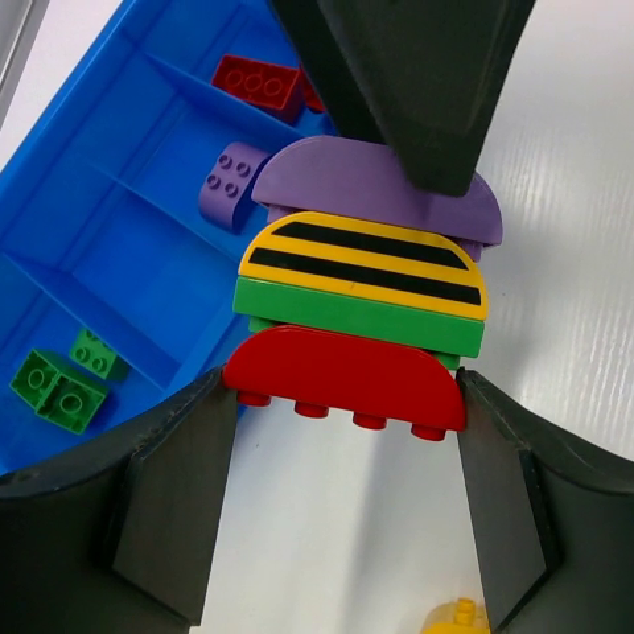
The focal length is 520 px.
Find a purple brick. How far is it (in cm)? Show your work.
Position in the image: (225, 201)
Edges: (216, 223), (248, 145)
Span in pixels = sqrt((248 - 216)**2 + (223 - 145)**2) = 84 px
Physical span ~ 5.8 cm
Distance from the camera = focal length * physical span / span in pixels = 520 * 5.8 / 84 = 35.9 cm
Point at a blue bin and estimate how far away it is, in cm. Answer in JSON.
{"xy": [90, 237], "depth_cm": 38.8}
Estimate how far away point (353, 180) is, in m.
0.128
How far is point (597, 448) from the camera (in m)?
0.089
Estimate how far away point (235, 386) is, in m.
0.133
